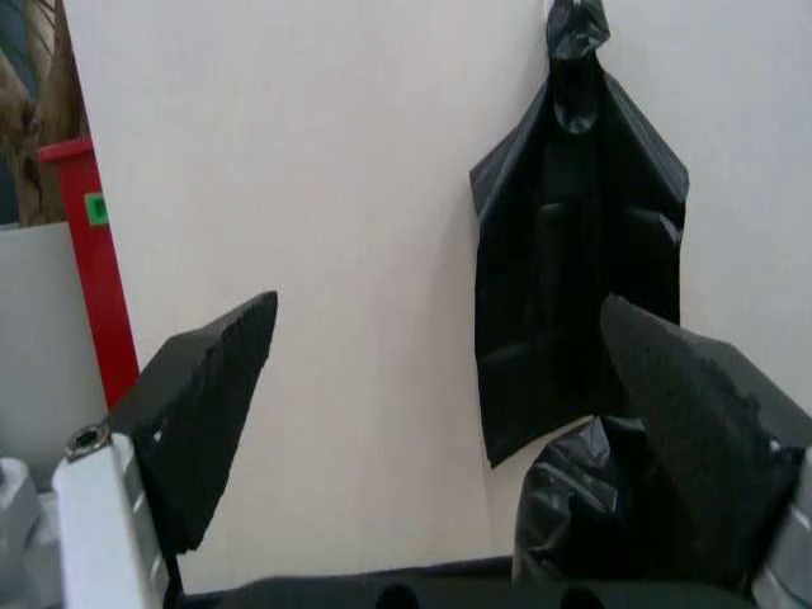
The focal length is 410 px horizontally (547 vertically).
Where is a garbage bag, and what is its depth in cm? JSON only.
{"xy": [581, 190], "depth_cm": 51.6}
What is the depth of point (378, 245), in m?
0.544
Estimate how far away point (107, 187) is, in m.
0.529
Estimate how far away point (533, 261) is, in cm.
52.0
